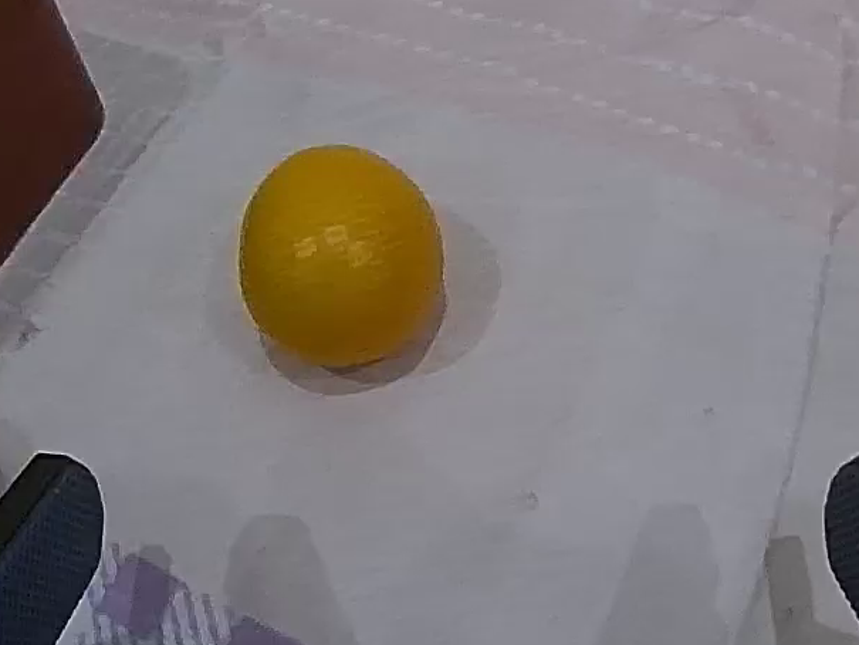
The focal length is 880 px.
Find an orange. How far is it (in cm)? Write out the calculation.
Location: (340, 242)
Opposite edges: (340, 147), (340, 367)
Apparent size = 367 − 147 = 220 px
Real size ≈ 3.8 cm
Distance from the camera = focal length × real size ÷ apparent size = 880 × 3.8 ÷ 220 = 15.2 cm
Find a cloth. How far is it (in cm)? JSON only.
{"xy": [828, 95], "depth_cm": 19.5}
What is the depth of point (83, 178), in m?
0.191
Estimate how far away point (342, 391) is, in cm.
15.7
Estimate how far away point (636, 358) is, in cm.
15.8
